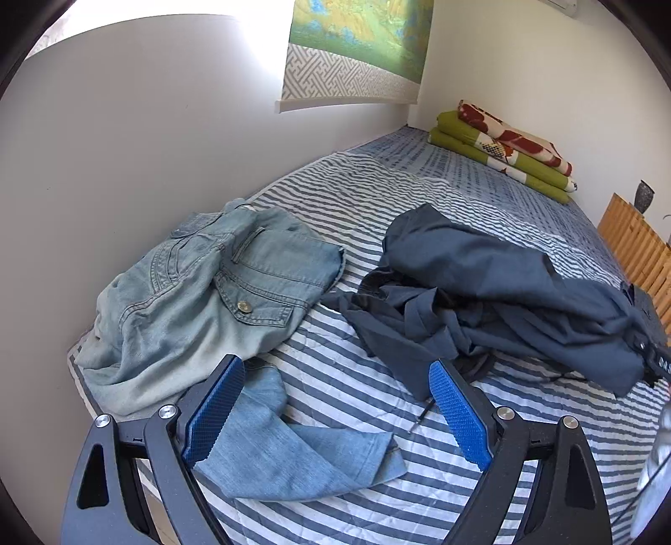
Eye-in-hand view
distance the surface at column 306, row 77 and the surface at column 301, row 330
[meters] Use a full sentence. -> Between the surface at column 306, row 77 and the surface at column 301, row 330, the distance is 0.480 meters.
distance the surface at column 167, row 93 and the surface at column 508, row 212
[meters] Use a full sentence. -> Between the surface at column 167, row 93 and the surface at column 508, row 212, the distance is 0.838 meters.
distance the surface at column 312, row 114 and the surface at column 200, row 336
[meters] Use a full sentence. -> Between the surface at column 312, row 114 and the surface at column 200, row 336, the distance is 0.605 meters.
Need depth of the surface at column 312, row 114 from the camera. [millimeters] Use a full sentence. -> The distance between the lens and the surface at column 312, row 114 is 563 millimeters.
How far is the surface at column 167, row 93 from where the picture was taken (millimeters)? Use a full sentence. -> The depth of the surface at column 167, row 93 is 229 millimeters.
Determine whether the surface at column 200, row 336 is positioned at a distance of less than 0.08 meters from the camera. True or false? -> False.
